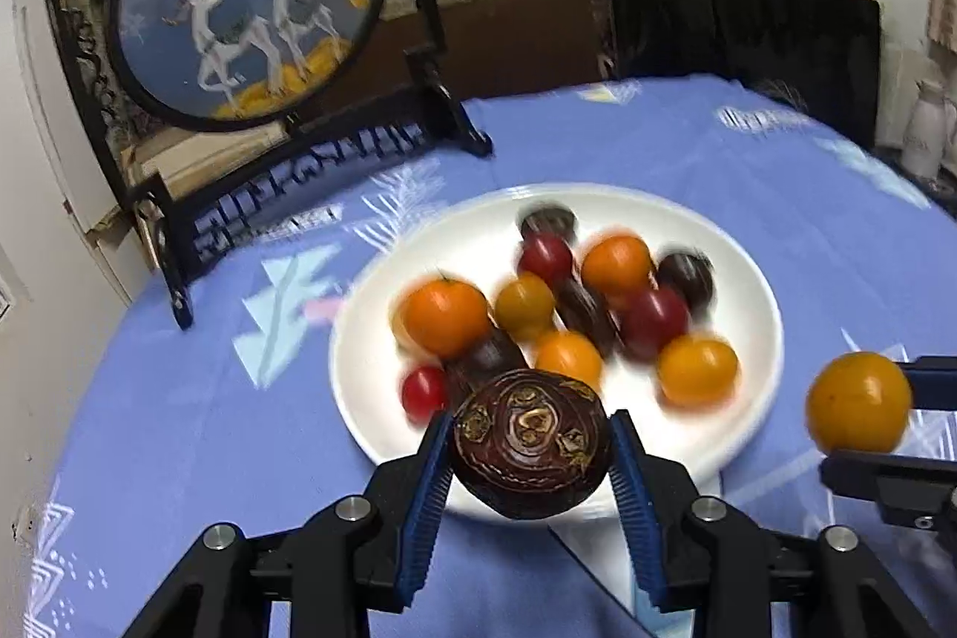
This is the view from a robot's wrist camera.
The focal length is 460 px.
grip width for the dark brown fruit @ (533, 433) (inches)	1.5
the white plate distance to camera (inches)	13.1
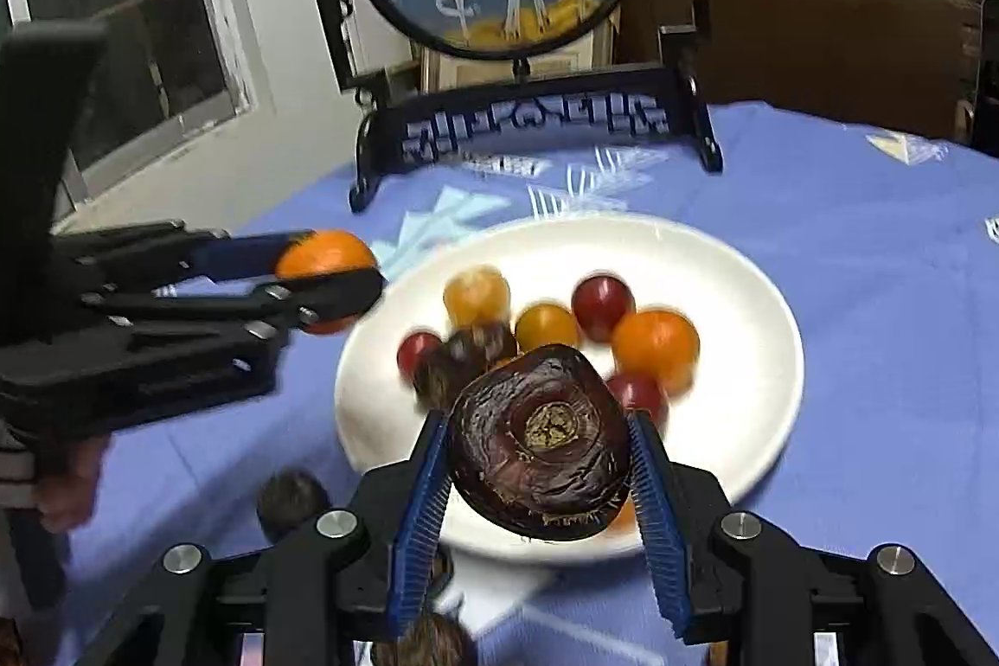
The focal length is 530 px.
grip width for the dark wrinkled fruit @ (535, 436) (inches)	1.5
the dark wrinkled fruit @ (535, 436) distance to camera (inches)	4.3
